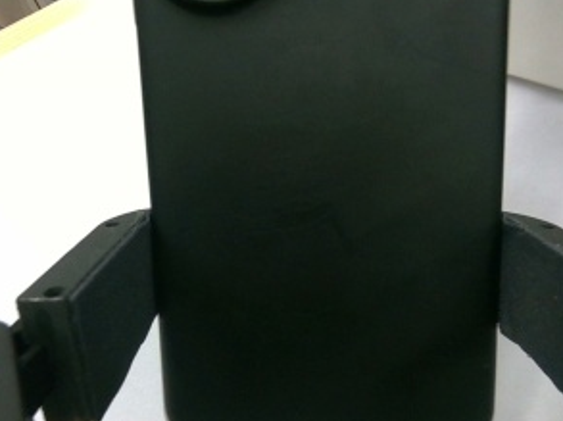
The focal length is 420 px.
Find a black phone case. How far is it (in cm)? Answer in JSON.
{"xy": [323, 75], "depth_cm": 8.0}
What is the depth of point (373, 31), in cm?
8.0
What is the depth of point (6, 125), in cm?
27.3
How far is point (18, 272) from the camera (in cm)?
20.0
